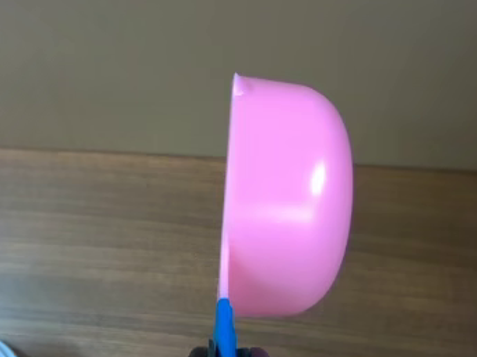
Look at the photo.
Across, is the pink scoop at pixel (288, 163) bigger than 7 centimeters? No
